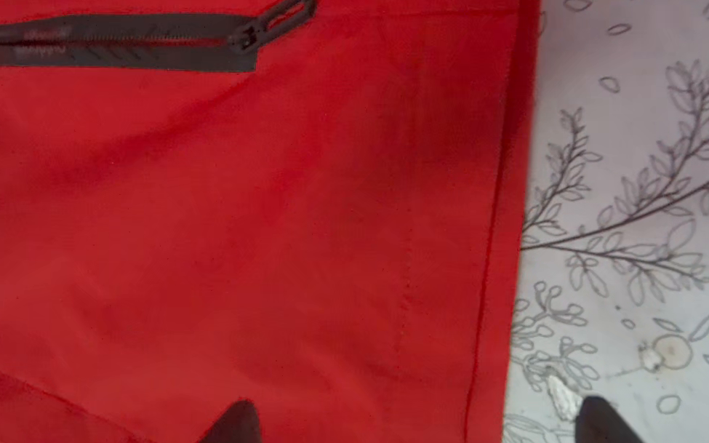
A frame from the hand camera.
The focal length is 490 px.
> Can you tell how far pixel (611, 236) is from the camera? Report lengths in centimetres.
12.6 cm
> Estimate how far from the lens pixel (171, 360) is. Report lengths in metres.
0.190 m
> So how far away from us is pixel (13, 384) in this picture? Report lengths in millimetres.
252 mm
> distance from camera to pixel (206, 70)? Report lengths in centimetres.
15.7 cm
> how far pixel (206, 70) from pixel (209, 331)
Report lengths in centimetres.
8.1 cm
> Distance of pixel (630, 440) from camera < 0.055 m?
no
